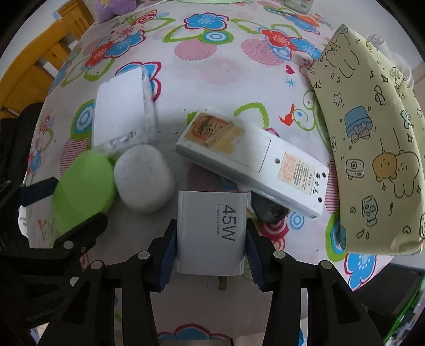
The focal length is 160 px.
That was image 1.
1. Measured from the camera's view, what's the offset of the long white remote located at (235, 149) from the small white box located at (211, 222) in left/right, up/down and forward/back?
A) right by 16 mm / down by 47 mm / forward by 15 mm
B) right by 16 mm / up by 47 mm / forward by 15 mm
B) right by 16 mm / up by 47 mm / forward by 15 mm
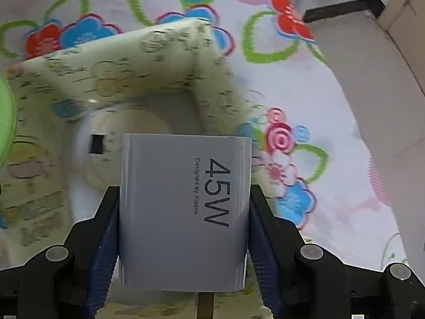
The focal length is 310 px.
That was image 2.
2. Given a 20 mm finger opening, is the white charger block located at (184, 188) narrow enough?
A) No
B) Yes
A) No
